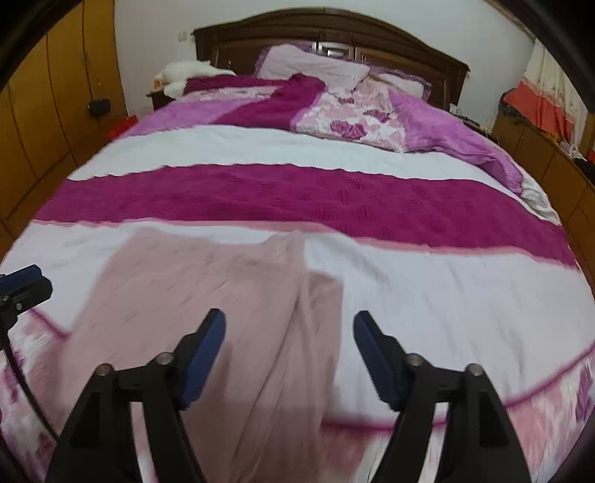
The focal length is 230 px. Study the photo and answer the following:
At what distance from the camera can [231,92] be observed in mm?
946

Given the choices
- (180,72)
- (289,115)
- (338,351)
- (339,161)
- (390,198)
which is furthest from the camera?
(180,72)

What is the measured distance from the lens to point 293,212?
0.296 m

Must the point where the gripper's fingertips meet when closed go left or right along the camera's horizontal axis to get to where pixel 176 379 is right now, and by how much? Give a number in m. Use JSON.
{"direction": "left", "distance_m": 0.041}

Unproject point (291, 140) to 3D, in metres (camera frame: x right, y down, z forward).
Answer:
(0.009, -0.251, 0.463)

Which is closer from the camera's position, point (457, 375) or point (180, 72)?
point (457, 375)

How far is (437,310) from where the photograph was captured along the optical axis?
20.2 cm

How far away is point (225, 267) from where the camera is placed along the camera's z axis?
218mm

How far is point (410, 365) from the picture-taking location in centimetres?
6.8

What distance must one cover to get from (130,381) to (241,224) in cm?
24.1

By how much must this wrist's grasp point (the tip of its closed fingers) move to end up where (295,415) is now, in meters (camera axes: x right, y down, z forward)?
(0.004, 0.078, 0.002)

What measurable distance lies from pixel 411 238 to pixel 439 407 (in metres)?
0.209

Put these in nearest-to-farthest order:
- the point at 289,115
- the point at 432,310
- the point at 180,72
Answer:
the point at 432,310 → the point at 289,115 → the point at 180,72

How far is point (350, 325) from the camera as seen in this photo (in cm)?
19.7

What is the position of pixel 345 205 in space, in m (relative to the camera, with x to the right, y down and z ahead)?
(0.083, -0.069, 0.316)

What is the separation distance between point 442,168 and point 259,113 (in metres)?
0.493

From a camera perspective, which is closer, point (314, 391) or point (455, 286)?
point (314, 391)

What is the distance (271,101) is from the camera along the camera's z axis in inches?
24.13

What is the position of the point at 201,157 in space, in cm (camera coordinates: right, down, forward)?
(-18.6, -20.6, 43.5)

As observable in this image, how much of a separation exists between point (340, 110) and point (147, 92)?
2.023 metres

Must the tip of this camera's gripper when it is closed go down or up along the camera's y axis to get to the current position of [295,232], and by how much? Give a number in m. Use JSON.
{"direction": "up", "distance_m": 0.060}

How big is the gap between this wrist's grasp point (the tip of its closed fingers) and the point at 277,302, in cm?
5.0

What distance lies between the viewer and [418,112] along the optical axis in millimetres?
435

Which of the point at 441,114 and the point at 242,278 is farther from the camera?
the point at 441,114

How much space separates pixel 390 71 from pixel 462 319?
1.589 m

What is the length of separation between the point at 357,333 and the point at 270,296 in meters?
0.094

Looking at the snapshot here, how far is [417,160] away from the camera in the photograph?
0.413m
